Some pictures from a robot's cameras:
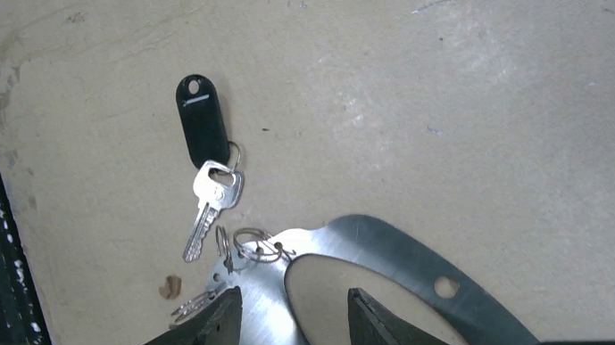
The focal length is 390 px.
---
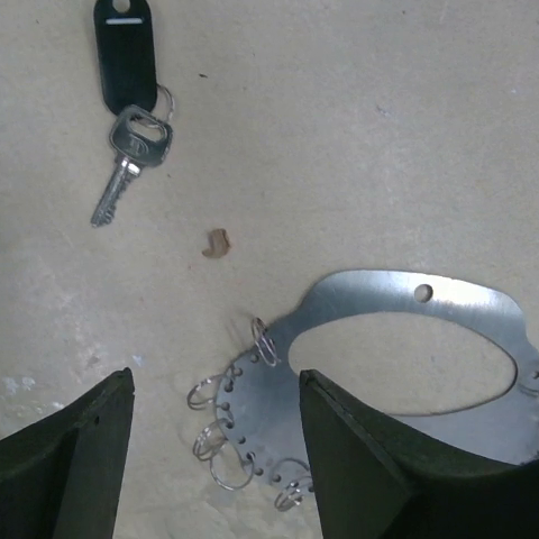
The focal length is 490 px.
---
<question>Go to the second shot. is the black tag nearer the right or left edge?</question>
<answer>left</answer>
